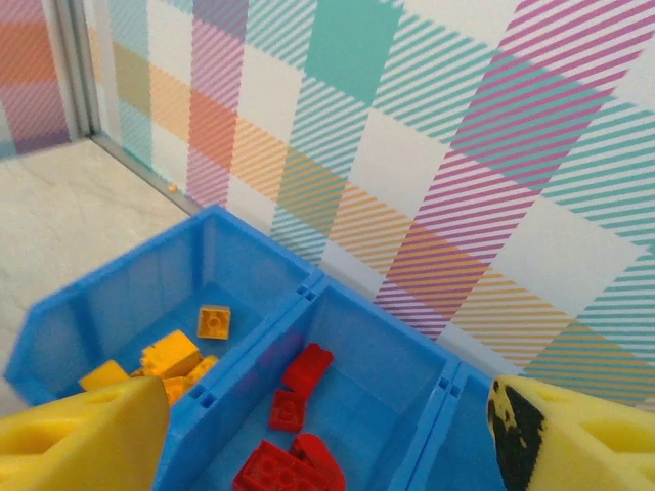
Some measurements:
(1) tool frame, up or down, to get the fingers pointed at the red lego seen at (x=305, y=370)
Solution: In the gripper frame, the vertical direction toward the red lego seen at (x=305, y=370) is down.
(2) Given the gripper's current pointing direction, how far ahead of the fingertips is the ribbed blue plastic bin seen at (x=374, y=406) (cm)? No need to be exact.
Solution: 24 cm.
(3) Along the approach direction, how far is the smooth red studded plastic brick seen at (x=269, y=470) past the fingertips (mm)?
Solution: 145 mm in the pointing direction.
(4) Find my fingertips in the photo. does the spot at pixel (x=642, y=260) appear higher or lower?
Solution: The spot at pixel (x=642, y=260) is higher in the photo.
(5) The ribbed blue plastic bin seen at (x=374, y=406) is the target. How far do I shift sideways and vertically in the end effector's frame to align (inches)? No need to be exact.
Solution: The in-plane displacement from the gripper axis to the ribbed blue plastic bin seen at (x=374, y=406) amounts to 2 in right and 11 in down.
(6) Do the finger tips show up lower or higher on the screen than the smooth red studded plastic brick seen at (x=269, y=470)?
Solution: In the photo, the finger tips appear higher than the smooth red studded plastic brick seen at (x=269, y=470).
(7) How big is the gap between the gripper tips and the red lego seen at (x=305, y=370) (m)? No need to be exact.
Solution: 0.33 m in a straight line.
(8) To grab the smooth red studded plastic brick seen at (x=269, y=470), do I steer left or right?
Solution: From what I can see, left.
